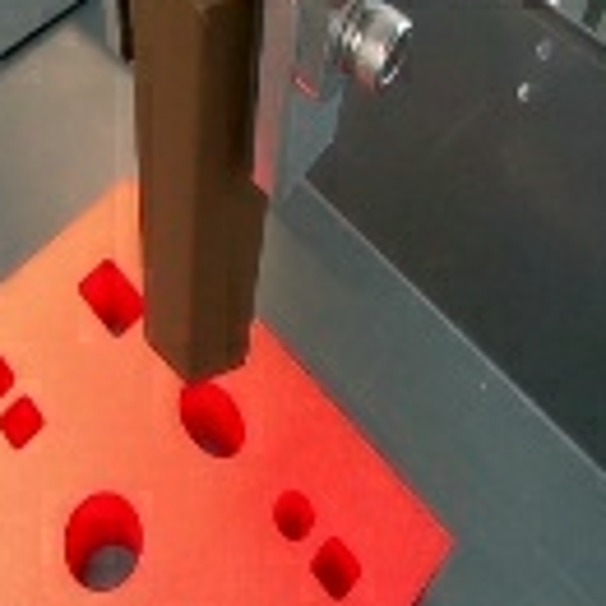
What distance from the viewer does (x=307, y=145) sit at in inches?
5.25

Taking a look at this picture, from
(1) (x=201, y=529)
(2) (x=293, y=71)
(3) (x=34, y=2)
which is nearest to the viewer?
(2) (x=293, y=71)

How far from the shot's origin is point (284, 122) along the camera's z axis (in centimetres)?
12.4

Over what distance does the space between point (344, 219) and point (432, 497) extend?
14.8cm

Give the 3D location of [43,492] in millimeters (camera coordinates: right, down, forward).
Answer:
(-120, 67, 328)

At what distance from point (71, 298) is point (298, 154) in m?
0.272

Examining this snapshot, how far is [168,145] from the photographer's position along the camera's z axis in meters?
0.140

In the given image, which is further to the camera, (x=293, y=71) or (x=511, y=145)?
(x=511, y=145)

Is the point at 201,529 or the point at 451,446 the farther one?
the point at 451,446

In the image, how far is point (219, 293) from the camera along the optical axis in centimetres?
17.1

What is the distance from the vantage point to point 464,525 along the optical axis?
40.8cm

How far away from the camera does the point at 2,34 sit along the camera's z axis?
1.677ft

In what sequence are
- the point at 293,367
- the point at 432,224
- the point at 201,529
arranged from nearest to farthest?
the point at 201,529
the point at 293,367
the point at 432,224

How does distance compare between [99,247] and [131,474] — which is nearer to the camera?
[131,474]

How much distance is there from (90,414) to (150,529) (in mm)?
54

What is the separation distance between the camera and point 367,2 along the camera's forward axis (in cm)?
11.4

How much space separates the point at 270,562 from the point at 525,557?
0.487 feet

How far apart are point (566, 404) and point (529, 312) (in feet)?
0.147

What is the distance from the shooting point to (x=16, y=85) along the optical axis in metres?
0.505

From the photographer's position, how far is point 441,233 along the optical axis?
1.445 feet

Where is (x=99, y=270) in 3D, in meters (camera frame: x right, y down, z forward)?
(-0.112, -0.013, 0.387)

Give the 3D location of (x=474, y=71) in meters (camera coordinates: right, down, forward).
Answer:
(0.086, -0.089, 0.382)

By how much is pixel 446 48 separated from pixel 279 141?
28.1cm
